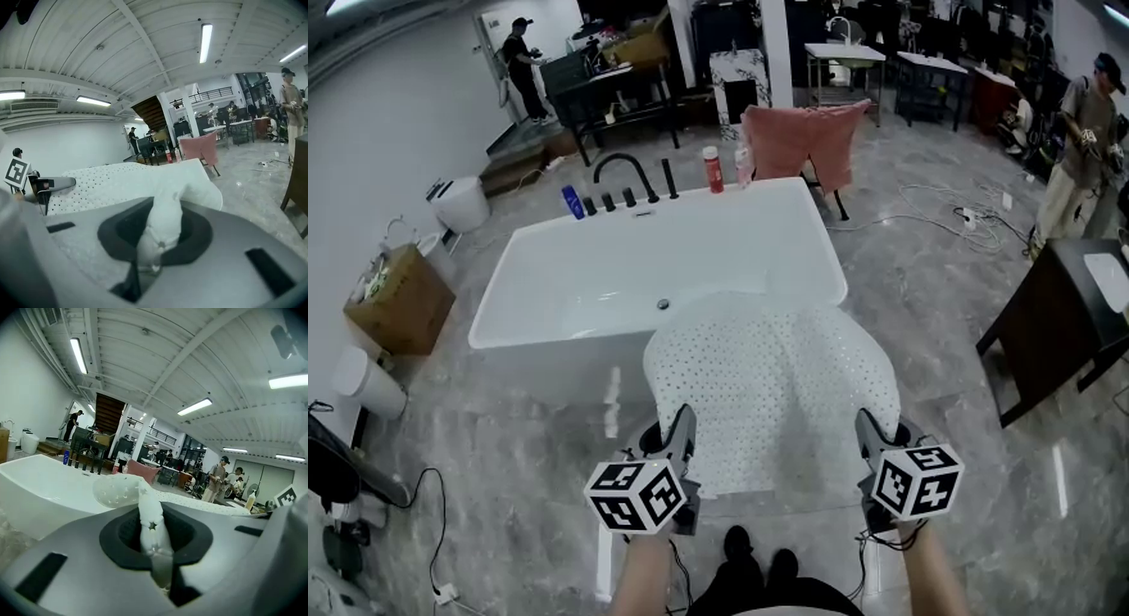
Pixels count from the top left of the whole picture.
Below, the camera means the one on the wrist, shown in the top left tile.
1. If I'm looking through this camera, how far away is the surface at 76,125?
271 cm
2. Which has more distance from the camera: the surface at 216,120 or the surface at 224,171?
the surface at 216,120
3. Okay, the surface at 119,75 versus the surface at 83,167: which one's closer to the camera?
the surface at 119,75
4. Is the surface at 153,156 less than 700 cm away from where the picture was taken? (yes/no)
yes
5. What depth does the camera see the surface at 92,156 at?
316 cm
